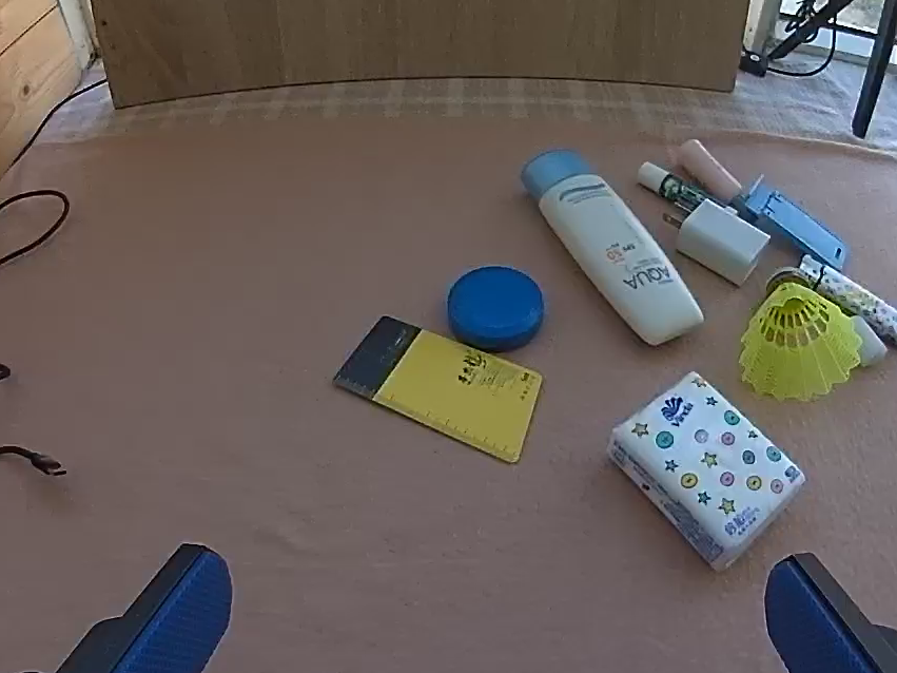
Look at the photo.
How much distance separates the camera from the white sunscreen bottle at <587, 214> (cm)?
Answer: 35.2 cm.
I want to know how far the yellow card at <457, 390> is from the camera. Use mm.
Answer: 312 mm.
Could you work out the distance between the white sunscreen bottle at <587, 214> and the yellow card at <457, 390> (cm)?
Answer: 12.5 cm.
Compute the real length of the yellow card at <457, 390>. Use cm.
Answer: 9.4 cm.
